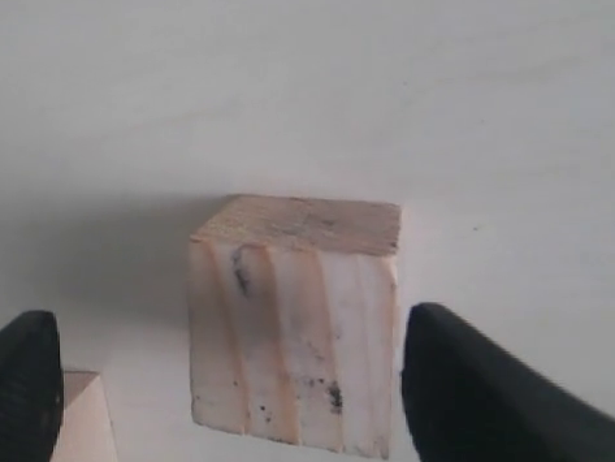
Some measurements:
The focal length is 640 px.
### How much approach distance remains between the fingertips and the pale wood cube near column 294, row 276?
30 millimeters

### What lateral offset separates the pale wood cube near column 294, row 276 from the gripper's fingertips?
right 15 millimeters

